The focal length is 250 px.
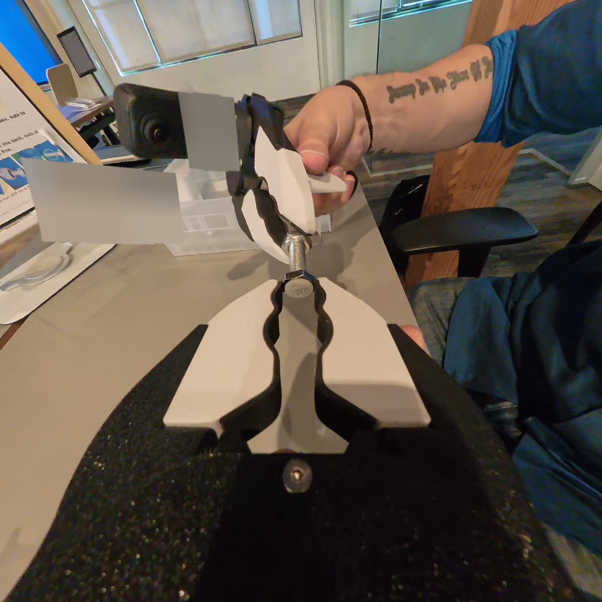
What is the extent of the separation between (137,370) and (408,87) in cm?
44.9

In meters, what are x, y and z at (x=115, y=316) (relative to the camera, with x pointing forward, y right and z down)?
(0.376, -0.275, 0.023)

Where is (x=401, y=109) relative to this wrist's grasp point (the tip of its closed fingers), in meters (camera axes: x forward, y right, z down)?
(0.135, 0.112, -0.201)

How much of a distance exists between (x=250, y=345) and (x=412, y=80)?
34.8 centimetres

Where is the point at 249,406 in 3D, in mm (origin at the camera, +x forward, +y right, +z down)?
(66, -13, 28)

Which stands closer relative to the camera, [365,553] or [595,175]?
[365,553]

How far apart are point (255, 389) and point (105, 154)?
2.500 feet

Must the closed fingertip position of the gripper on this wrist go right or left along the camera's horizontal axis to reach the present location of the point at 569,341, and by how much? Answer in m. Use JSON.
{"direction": "right", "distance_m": 0.308}

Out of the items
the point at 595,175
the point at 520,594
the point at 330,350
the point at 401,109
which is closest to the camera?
the point at 520,594

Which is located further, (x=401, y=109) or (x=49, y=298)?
(x=49, y=298)

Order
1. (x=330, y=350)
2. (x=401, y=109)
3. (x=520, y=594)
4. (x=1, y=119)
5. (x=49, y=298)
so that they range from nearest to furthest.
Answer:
(x=520, y=594), (x=330, y=350), (x=401, y=109), (x=1, y=119), (x=49, y=298)

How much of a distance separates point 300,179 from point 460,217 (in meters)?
0.436

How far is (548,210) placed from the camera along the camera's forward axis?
1520 millimetres

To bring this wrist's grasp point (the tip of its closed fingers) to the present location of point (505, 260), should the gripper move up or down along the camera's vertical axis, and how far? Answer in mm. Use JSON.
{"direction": "up", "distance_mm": 203}

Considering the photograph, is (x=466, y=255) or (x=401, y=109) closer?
(x=401, y=109)

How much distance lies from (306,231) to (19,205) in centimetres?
46.9

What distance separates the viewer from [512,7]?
0.529 m

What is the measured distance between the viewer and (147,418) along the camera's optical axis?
0.063 meters

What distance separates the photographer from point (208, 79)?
13.008 feet

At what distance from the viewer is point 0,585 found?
19.8 centimetres

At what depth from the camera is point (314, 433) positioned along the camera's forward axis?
0.234 metres

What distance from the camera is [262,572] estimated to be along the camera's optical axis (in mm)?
38

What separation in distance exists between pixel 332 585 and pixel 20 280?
2.220 feet

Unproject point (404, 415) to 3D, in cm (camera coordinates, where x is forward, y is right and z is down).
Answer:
(6.4, 2.6, 2.9)

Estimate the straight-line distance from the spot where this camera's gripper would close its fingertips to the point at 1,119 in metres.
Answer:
0.518

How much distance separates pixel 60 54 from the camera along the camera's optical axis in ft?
10.759

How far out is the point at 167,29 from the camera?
3.645 m
